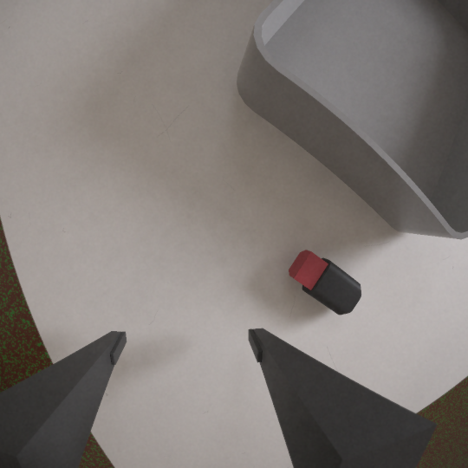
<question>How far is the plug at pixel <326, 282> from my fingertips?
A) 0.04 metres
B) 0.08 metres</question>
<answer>B</answer>
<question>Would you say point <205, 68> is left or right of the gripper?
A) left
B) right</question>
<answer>B</answer>
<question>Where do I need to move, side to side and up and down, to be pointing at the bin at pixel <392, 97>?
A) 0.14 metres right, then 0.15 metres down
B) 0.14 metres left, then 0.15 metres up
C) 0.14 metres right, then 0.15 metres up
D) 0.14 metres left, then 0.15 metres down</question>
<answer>C</answer>
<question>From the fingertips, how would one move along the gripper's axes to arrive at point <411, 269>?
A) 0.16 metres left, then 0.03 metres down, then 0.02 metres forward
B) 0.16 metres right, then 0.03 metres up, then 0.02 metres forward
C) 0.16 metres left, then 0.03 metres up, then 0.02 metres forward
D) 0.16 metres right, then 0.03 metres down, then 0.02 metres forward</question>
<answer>B</answer>
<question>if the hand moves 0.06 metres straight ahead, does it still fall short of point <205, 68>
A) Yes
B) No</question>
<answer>B</answer>
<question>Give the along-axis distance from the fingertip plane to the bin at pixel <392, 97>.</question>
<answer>0.02 metres</answer>
